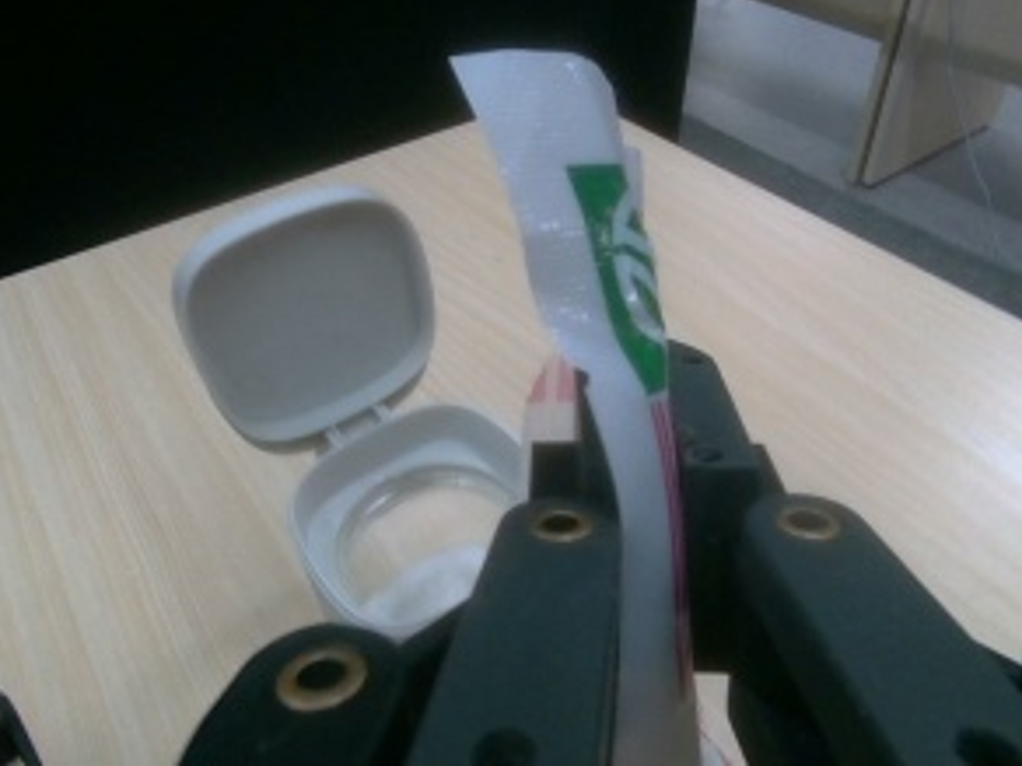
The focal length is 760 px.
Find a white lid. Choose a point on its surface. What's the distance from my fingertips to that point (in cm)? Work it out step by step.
Where the fingertips would meet: pixel (625, 405), depth ≈ 11.2 cm
White lid: pixel (302, 281), depth ≈ 22.2 cm
Forward = object depth - fingertip depth = 22.2 - 11.2 = 11.0 cm
Right of the fingertips ≈ -8.5 cm
Down from the fingertips ≈ -2.8 cm
Distance = sqrt(forward^2 + right^2 + down^2) = sqrt(11.0^2 + (-8.5)^2 + (-2.8)^2) = 14.2 cm
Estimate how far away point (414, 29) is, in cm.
86.6
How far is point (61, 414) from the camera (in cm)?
39.9
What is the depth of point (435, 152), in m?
0.611
